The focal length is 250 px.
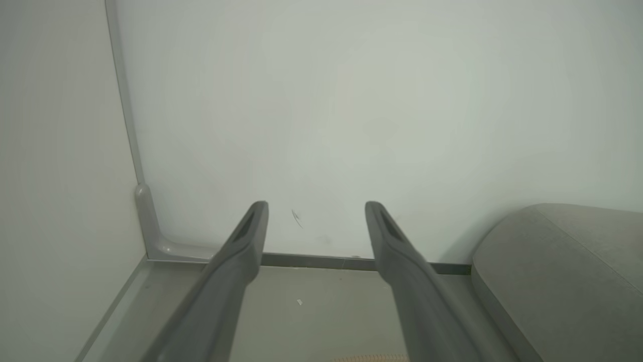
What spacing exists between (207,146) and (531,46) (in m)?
0.672

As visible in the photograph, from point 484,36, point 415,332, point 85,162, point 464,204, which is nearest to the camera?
point 415,332

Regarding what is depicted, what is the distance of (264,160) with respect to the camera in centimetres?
53.7

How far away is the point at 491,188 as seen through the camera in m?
0.614

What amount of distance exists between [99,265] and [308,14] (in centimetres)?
56.1

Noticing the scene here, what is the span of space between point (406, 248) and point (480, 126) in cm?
56.9

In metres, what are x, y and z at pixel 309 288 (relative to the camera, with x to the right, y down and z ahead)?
(-0.032, 0.299, 0.646)

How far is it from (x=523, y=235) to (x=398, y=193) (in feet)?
0.964

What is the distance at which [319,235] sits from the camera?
656mm

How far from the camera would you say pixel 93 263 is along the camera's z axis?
0.396 m

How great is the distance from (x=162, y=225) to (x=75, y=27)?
439 mm

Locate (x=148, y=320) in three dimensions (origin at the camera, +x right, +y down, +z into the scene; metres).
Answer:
(-0.370, 0.310, 0.509)

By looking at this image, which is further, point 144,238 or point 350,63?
point 144,238

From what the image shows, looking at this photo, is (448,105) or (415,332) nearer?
(415,332)

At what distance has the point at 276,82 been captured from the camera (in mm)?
461

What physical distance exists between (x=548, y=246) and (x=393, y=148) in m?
0.381

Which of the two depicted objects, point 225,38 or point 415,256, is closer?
point 415,256

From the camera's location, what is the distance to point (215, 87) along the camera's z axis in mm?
456

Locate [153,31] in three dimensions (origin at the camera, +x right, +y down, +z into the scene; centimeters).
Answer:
(-28.5, -24.3, 40.3)

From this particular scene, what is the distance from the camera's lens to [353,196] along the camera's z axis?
0.601 m

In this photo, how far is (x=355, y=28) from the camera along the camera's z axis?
42.6cm

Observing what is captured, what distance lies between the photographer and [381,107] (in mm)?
498

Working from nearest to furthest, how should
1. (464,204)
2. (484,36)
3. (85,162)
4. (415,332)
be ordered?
(415,332), (85,162), (484,36), (464,204)
